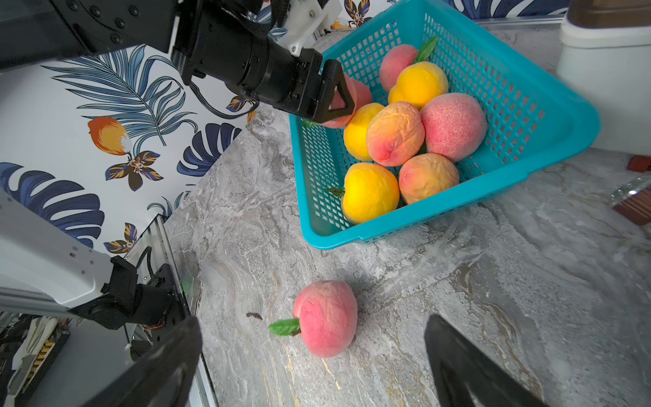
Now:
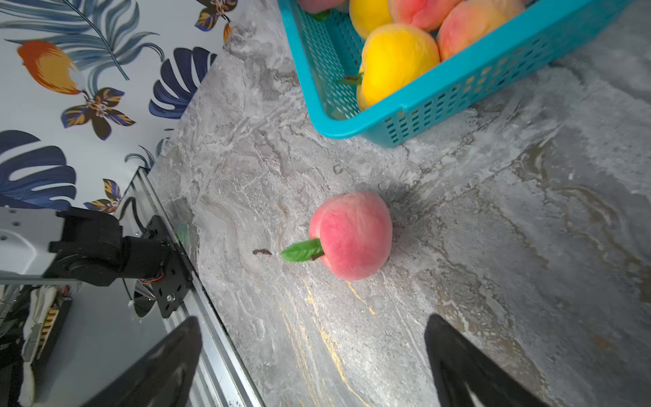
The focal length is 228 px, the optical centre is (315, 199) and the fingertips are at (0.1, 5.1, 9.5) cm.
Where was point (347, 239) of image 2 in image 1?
[318, 325]
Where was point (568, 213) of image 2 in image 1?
[484, 324]
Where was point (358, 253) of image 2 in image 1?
[325, 338]
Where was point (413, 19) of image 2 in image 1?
[382, 162]
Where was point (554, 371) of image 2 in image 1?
out of view
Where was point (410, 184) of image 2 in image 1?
[377, 277]
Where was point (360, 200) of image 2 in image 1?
[332, 293]
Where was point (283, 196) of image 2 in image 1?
[278, 267]
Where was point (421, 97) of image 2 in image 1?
[375, 233]
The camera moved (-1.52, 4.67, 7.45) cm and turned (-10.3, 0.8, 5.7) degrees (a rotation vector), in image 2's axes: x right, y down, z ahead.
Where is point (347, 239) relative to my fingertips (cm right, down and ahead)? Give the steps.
In image 1: (318, 325)
Lens distortion: small, but non-square pixels can throw off triangulation
Estimated depth ≈ 17.3 cm
Right of the camera ≈ 2.5 cm
Down from the camera ≈ 2.9 cm
From the fingertips = (right, down, depth) − fingertips = (2.5, 2.9, 17.3) − (0.1, 5.1, 9.5) = (2.4, -2.2, 7.8) cm
Between the fingers? no
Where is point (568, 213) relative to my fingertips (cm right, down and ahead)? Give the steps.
In image 1: (484, 324)
Lens distortion: small
Without the rotation = (484, 324) rotated by (10.3, -0.8, -5.7) degrees = (476, 259)
Parallax in x = 476 − 568 = -92 px
Pixels from centre = 476 − 315 = 161 px
Depth = (focal length × move right − pixels from centre × move ahead) / parallax = (228 × (-1.52) − 161 × 7.45) / (-92) = (-346.56 − 1199.45) / (-92) = -1546.01 / (-92) = 16.8 cm
Right of the camera = (x − centre x) × depth / focal length = (568 − 315) × 16.8 / 228 = 18.6 cm
Down from the camera = (y − centre y) × depth / focal length = (213 − 199) × 16.8 / 228 = 1.0 cm
From the fingertips = (right, down, depth) − fingertips = (18.6, 1.0, 16.8) − (0.1, 5.1, 9.5) = (18.5, -4.1, 7.3) cm
Between the fingers? no
